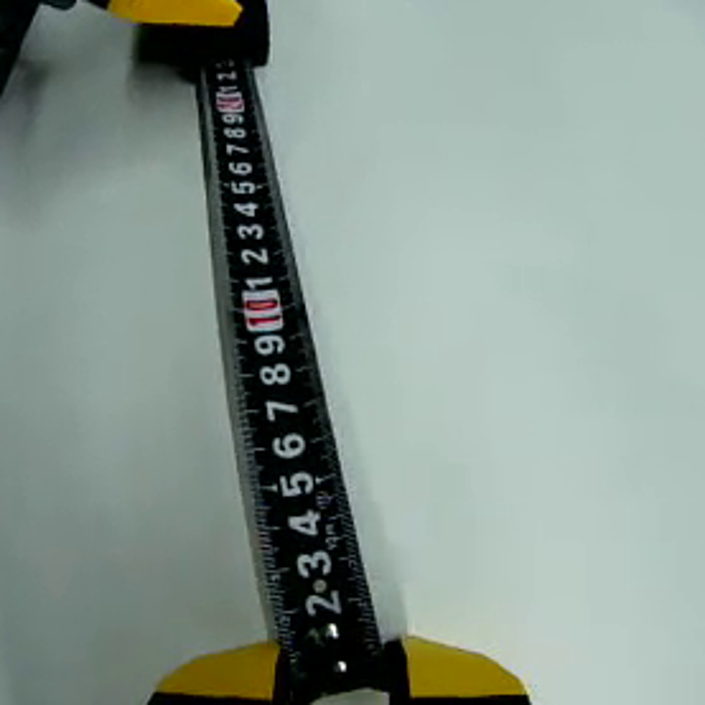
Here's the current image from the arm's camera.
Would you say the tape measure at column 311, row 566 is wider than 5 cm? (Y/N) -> N
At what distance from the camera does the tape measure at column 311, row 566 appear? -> 11.2 cm
